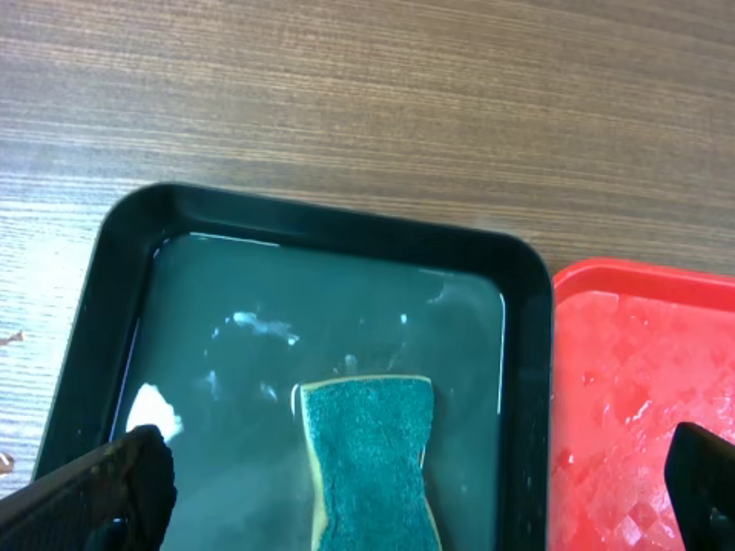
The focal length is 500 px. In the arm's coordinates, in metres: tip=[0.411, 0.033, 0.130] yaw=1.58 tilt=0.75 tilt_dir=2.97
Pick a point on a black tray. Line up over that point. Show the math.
Black tray: pixel (168, 211)
Where the gripper would land: (370, 433)
Offset right in the picture ≈ -0.090 m
Offset up in the picture ≈ 0.090 m
Picture right, in the arm's axes = (cos(yaw), sin(yaw)) = (cos(1.58), sin(1.58)) = (-0.009, 1.000)
Picture up, in the arm's axes = (-sin(yaw), cos(yaw)) = (-1.000, -0.009)
Move = offset right × picture right + offset up × picture up = -0.090 × (-0.009, 1.000) + 0.090 × (-1.000, -0.009) = (-0.089, -0.091) m
Goal = tip + move = (0.411, 0.033) + (-0.089, -0.091) = (0.322, -0.058) m
Distance to move = √((-0.089)² + (-0.091)²) = 0.127 m
Lined up to begin with (within 0.02 m)? 0.127 ≥ 0.02, so no
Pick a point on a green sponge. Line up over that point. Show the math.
Green sponge: pixel (365, 412)
Where the gripper would land: (370, 433)
Offset right in the picture ≈ -0.002 m
Offset up in the picture ≈ 0.008 m
Picture right, in the arm's axes = (cos(yaw), sin(yaw)) = (cos(1.58), sin(1.58)) = (-0.009, 1.000)
Picture up, in the arm's axes = (-sin(yaw), cos(yaw)) = (-1.000, -0.009)
Move = offset right × picture right + offset up × picture up = -0.002 × (-0.009, 1.000) + 0.008 × (-1.000, -0.009) = (-0.008, -0.002) m
Goal = tip + move = (0.411, 0.033) + (-0.008, -0.002) = (0.403, 0.031) m
Distance to move = √((-0.008)² + (-0.002)²) = 0.008 m
Lined up to begin with (within 0.02 m)? 0.008 < 0.02, so yes
